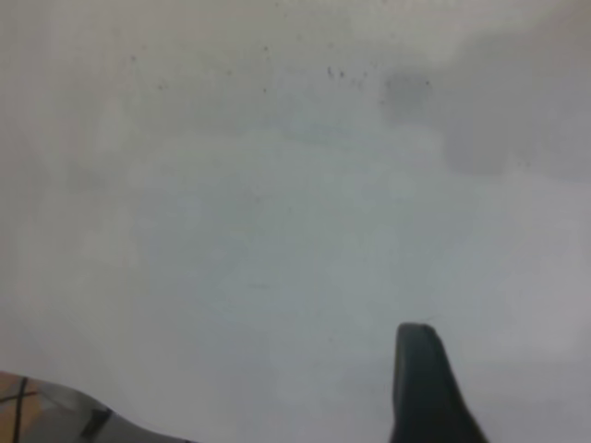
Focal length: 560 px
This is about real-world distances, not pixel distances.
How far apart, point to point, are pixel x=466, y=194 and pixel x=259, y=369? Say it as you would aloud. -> Six inches
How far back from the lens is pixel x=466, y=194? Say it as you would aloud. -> Ten inches
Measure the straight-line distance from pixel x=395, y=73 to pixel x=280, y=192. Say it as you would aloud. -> Three inches
